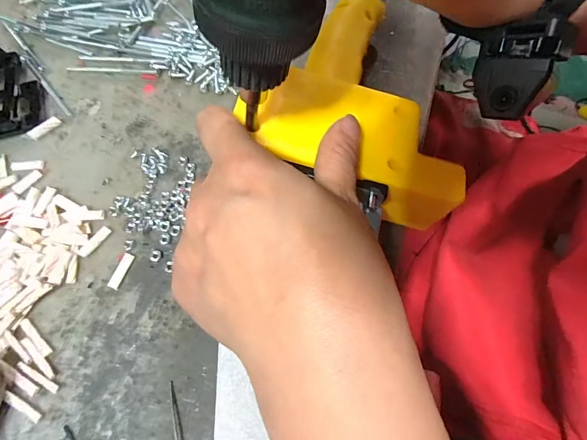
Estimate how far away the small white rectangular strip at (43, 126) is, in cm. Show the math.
Opposite edges: (28, 138), (59, 118)
Real size ≈ 2.6 cm
Apparent size = sqrt((59 - 28)^2 + (138 - 118)^2) = 37 px
Focal length ≈ 360 px
Distance from the camera = focal length * real size / apparent size = 360 * 2.6 / 37 = 25.3 cm
